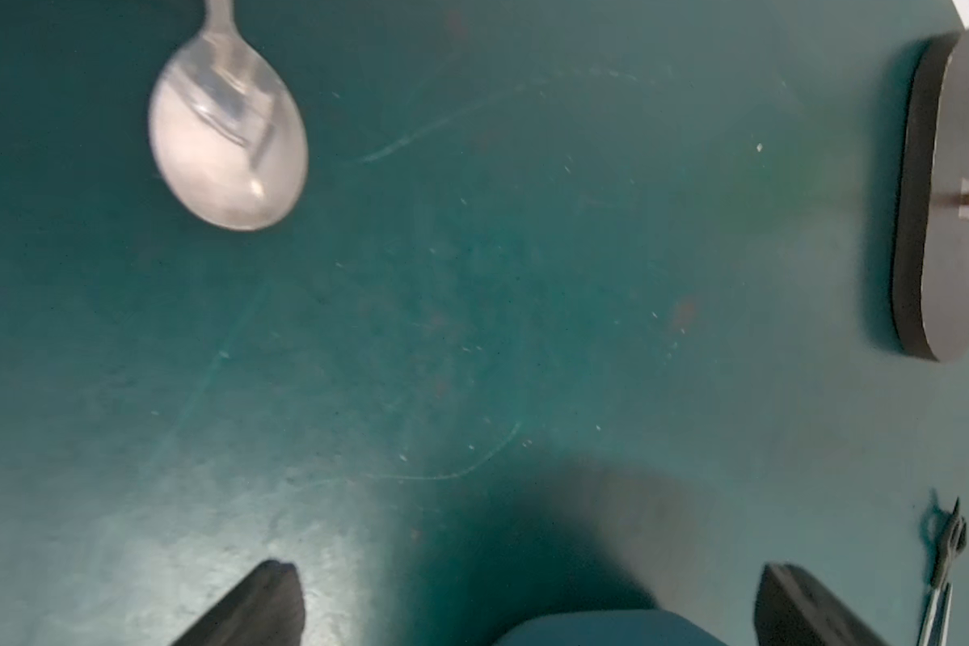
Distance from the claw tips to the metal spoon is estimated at 12.3 centimetres.
